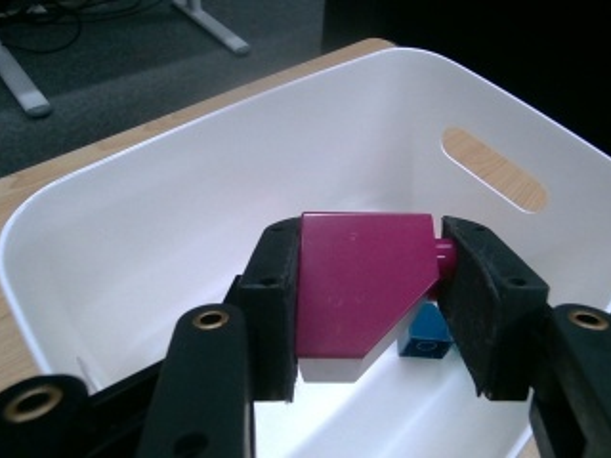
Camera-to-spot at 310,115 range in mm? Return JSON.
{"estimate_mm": 250}

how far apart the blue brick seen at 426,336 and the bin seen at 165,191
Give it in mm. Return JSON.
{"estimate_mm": 178}

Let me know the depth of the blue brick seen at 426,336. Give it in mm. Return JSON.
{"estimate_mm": 261}

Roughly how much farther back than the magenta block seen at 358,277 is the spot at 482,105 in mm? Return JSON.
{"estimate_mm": 162}

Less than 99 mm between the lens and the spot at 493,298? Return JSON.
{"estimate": true}

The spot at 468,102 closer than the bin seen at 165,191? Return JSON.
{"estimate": false}

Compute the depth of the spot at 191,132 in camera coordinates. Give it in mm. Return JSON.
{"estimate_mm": 198}

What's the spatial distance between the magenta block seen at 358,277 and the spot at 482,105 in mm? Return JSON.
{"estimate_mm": 211}

